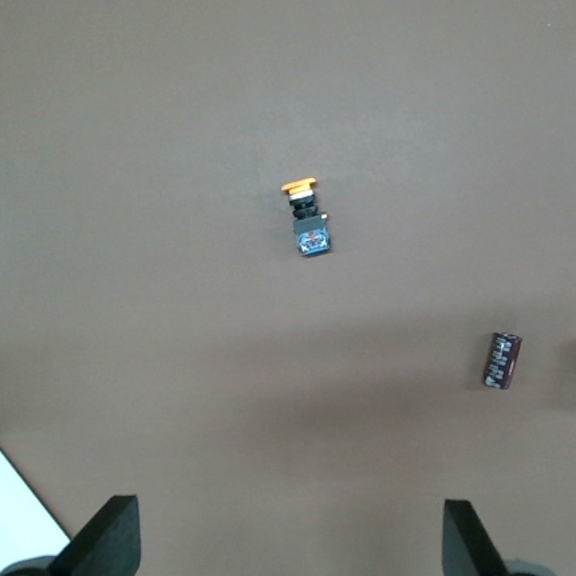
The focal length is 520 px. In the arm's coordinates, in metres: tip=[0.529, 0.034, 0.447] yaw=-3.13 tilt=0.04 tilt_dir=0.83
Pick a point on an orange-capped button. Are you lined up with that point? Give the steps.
Orange-capped button: at (308, 221)
Where the gripper would land: (328, 318)
Gap right in the picture ~ -0.019 m
Gap up in the picture ~ 0.111 m
Picture right, in the arm's axes = (cos(yaw), sin(yaw)) = (cos(-3.13), sin(-3.13)) = (-1.000, -0.012)
Picture up, in the arm's axes = (-sin(yaw), cos(yaw)) = (0.012, -1.000)
Move = gap right * picture right + gap up * picture up = -0.019 * (-1.000, -0.012) + 0.111 * (0.012, -1.000) = (0.020, -0.111) m
New position = tip + move = (0.529, 0.034) + (0.020, -0.111) = (0.549, -0.077) m
Length of the move = sqrt(0.020**2 + (-0.111)**2) = 0.113 m
Lined up (within 0.02 m)? 0.113 >= 0.02, so no
